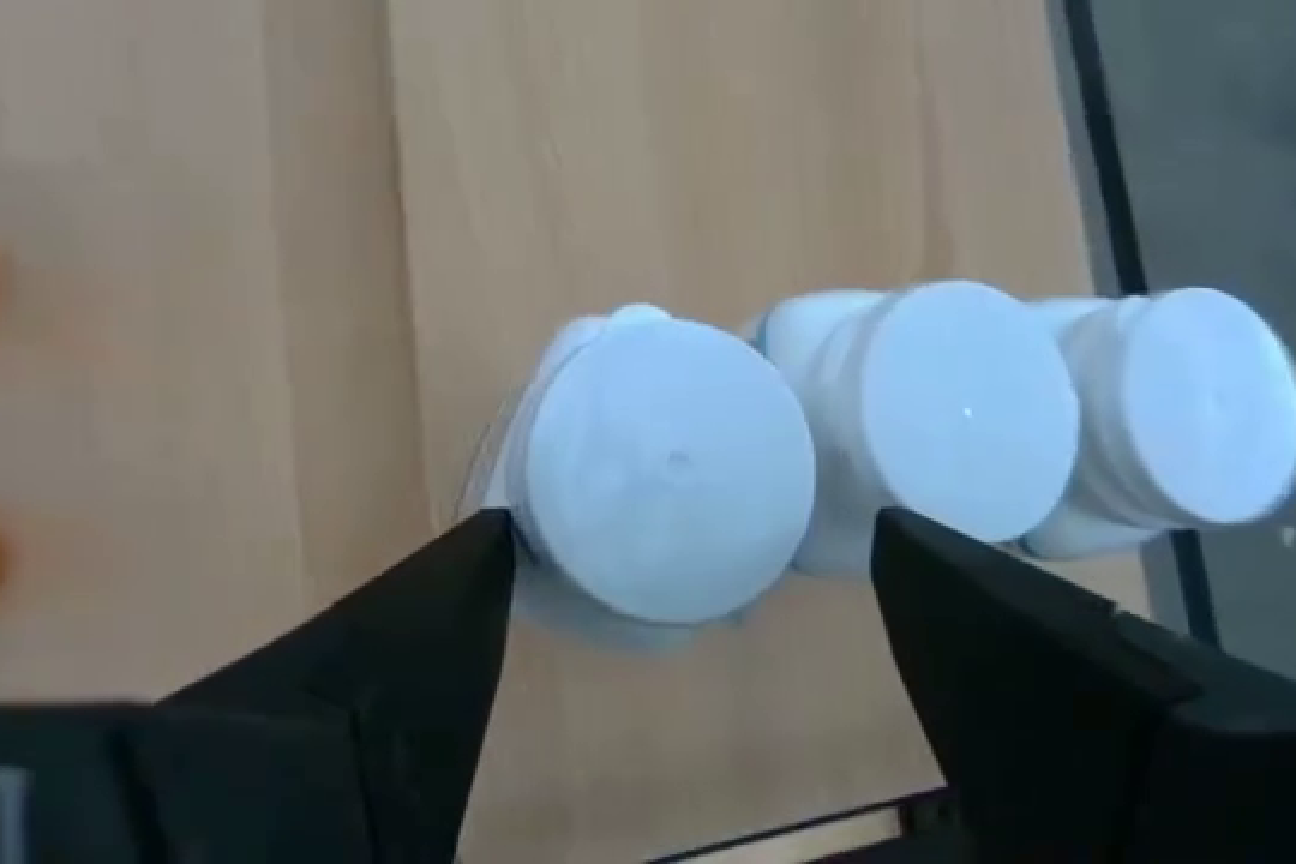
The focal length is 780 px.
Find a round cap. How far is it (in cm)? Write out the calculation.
Pixel: (668, 454)
Edge pixels: (602, 604), (734, 340)
Size in the image = √((734 − 602)² + (604 − 340)²) = 295 px
True size ≈ 3.7 cm
Depth = focal length × true size / size in the image = 780 × 3.7 / 295 = 9.8 cm
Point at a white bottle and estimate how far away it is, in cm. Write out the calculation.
Pixel: (1184, 373)
Edge pixels: (1147, 299), (1168, 529)
Size in the image = √((1168 − 1147)² + (529 − 299)²) = 231 px
True size ≈ 3.8 cm
Depth = focal length × true size / size in the image = 780 × 3.8 / 231 = 12.8 cm
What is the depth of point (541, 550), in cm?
9.5
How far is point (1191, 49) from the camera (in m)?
1.44
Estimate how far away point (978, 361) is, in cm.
11.3
